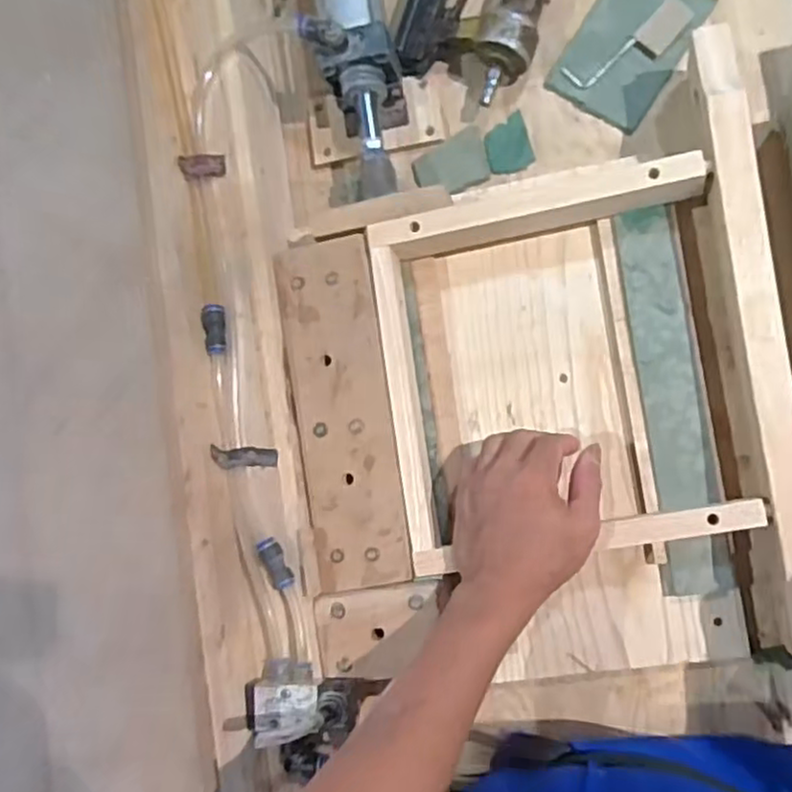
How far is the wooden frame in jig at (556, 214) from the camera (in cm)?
55.2
